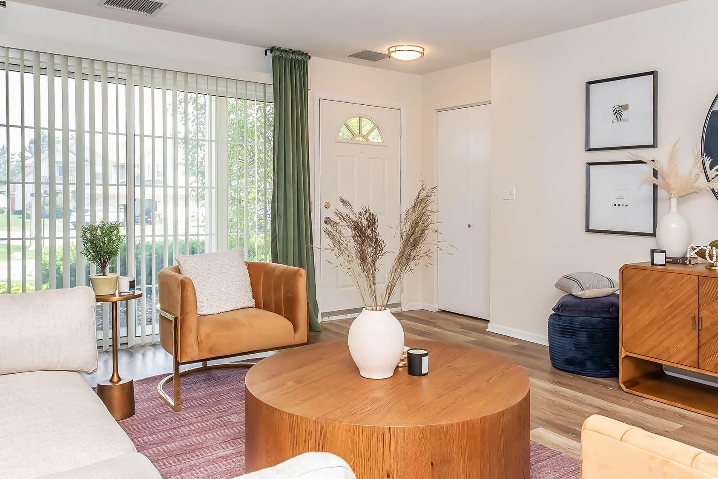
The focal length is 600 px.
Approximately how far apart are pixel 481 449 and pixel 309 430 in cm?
56

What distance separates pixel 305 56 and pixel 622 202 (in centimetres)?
302

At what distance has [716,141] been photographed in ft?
12.4

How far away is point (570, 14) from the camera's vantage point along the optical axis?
4.34 meters

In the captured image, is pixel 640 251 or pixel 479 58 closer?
pixel 640 251

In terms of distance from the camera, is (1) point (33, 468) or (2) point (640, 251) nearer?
(1) point (33, 468)

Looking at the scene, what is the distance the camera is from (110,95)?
4757 mm

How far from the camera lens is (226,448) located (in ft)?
9.08

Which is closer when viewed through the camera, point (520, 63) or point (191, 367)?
point (191, 367)

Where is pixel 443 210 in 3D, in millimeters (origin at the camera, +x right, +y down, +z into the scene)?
(892, -294, 6297)

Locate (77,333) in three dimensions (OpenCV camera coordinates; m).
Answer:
(-1.16, 0.39, 2.47)

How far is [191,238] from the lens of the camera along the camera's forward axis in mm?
5135

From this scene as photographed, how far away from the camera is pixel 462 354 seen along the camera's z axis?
8.93ft

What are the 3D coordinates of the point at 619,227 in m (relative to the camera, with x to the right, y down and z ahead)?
(1.91, -0.08, 4.37)

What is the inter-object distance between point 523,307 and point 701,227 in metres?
1.61

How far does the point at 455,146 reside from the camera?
618cm

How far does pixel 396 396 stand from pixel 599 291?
8.31 ft

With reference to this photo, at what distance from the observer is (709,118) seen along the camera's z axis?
382 cm

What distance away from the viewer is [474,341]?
196 inches

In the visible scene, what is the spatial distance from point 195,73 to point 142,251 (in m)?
1.53

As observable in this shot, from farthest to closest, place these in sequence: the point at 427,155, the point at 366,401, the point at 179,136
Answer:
1. the point at 427,155
2. the point at 179,136
3. the point at 366,401

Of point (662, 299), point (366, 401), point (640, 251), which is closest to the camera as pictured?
point (366, 401)

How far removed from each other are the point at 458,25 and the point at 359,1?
3.03 feet
